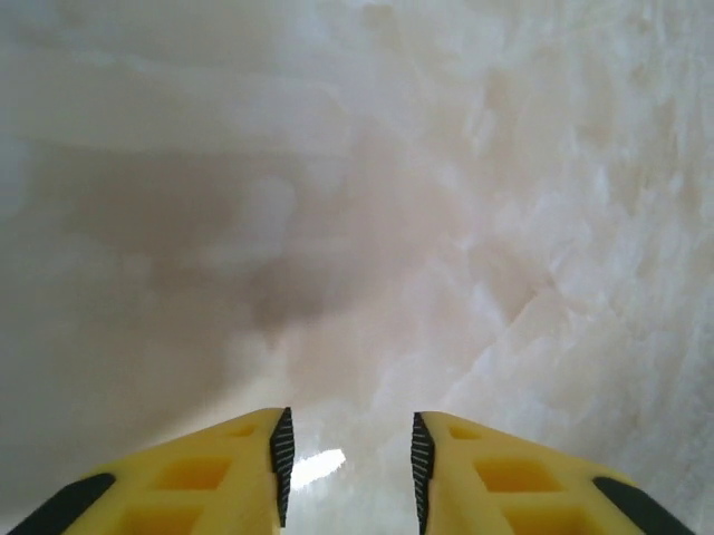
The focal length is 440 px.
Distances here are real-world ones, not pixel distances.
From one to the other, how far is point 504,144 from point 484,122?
0.48 inches

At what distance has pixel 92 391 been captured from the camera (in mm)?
85

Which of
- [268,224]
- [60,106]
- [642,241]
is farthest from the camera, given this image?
[642,241]

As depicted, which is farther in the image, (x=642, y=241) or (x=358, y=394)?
(x=642, y=241)

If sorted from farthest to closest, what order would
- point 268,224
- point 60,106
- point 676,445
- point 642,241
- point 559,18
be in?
point 676,445
point 642,241
point 559,18
point 268,224
point 60,106

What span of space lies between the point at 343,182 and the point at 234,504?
0.251ft

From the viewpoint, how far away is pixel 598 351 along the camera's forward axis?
0.669 feet

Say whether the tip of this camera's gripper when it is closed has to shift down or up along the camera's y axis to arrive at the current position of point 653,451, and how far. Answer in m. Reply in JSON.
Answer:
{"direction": "down", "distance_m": 0.075}

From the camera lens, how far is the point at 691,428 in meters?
0.30

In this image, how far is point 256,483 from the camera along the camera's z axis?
2.80 inches

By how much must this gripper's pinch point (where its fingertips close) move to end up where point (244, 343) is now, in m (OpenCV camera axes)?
(-0.025, -0.017, 0.009)

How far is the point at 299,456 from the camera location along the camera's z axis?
116mm

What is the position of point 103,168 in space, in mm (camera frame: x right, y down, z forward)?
(-46, -19, 81)

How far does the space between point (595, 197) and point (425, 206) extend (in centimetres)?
9.9

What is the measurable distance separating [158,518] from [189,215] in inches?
2.21

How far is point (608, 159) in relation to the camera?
0.608 feet

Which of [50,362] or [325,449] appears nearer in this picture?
[50,362]

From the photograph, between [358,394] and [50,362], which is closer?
[50,362]

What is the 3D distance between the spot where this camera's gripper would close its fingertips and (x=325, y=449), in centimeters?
3.1

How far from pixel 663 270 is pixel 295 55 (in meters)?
0.23

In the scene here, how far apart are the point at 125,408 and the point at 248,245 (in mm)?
42

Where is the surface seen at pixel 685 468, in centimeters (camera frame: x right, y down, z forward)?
(23.4, 13.7, 30.2)

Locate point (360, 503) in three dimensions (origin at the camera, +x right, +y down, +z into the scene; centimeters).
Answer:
(0.3, 6.9, 13.1)

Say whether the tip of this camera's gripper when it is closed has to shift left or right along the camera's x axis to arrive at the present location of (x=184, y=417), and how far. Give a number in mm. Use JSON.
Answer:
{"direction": "left", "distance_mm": 37}

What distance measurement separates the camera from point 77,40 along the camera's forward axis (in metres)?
0.08

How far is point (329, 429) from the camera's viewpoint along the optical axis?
0.394 ft

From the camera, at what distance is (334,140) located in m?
0.11
